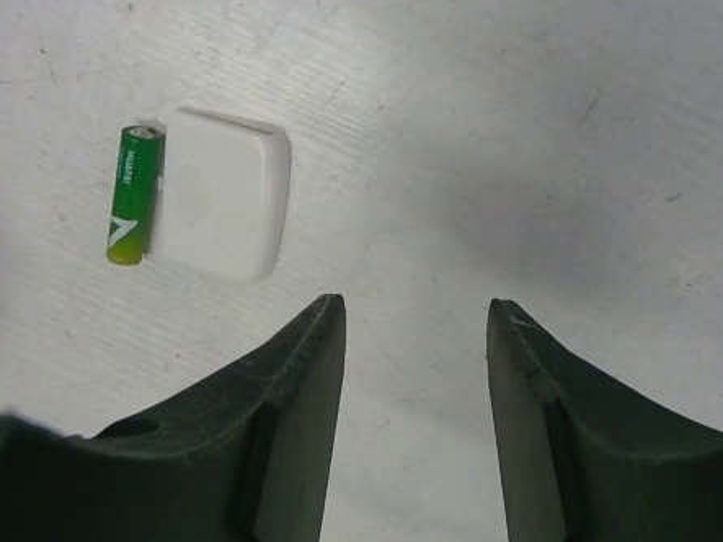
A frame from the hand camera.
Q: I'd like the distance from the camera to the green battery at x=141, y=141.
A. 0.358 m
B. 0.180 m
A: B
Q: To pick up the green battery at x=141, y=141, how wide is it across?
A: 0.011 m.
